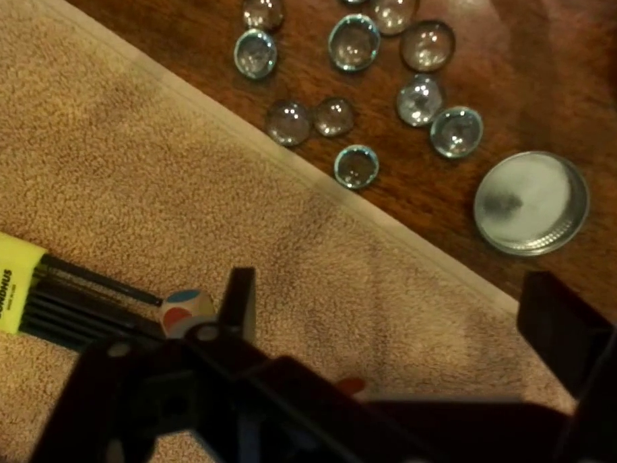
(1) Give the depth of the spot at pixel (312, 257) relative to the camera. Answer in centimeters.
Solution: The spot at pixel (312, 257) sits about 22.9 cm away.
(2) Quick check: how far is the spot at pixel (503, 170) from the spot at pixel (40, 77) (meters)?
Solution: approx 0.211 m
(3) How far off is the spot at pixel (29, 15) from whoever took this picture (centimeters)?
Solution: 21.9 cm from the camera.
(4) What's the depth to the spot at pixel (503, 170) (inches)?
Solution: Maybe 8.3 in.
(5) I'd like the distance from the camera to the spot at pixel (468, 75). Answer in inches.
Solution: I'd estimate 8.1 in.
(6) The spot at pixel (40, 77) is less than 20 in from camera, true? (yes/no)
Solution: Yes
